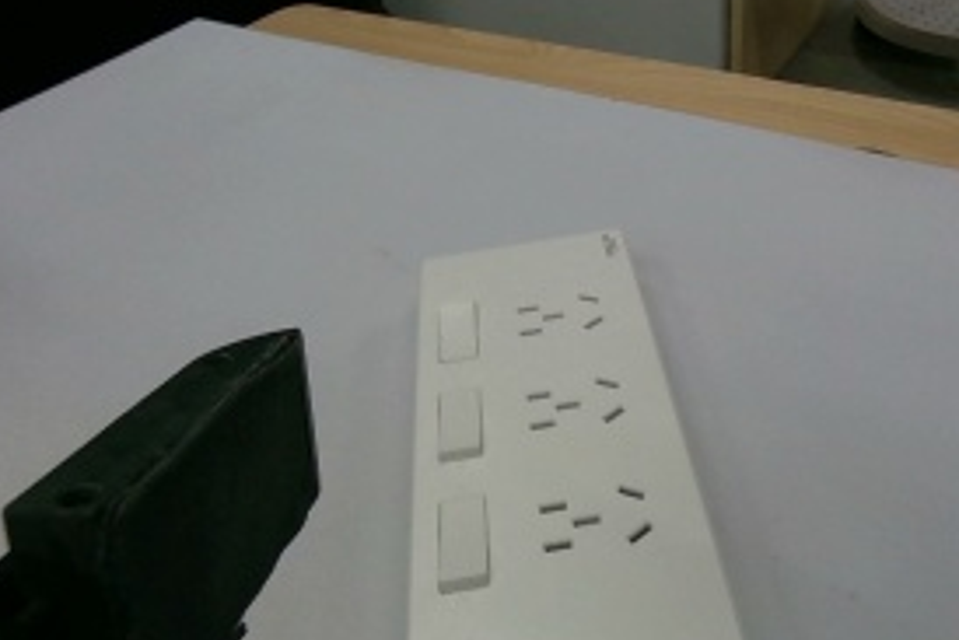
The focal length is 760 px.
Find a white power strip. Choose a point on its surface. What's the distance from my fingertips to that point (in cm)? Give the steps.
Where the fingertips would meet: pixel (647, 351), depth ≈ 11.2 cm
White power strip: pixel (575, 631), depth ≈ 19.3 cm
Forward = object depth - fingertip depth = 19.3 - 11.2 = 8.1 cm
Right of the fingertips ≈ -1.2 cm
Down from the fingertips ≈ 7.6 cm
Total distance = sqrt(forward^2 + right^2 + down^2) = sqrt(8.1^2 + (-1.2)^2 + 7.6^2) = 11.2 cm
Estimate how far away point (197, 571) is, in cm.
6.9
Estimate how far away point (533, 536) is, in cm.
21.4
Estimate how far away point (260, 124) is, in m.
0.48
